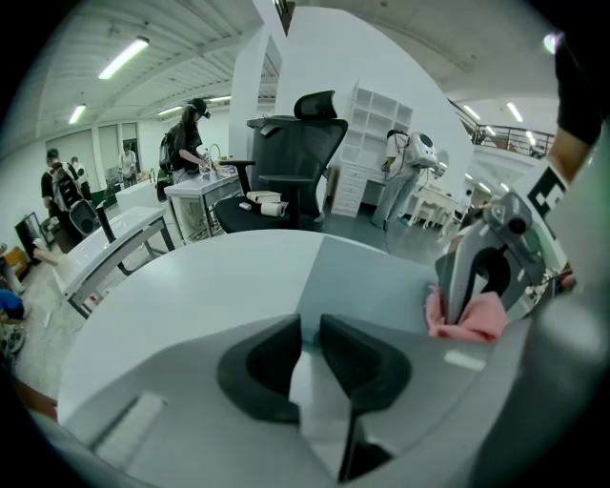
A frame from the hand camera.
distance camera to the surface at (304, 172) - 1.0 m
nearer to lens (the black office chair at (296, 161) / the notebook at (381, 286)) - the notebook
the surface at (189, 146) depth (from camera) - 1.3 m
spatial distance the surface at (304, 172) to the notebook at (381, 286) - 1.0 m
the surface at (337, 234) depth (from camera) - 1.9 m
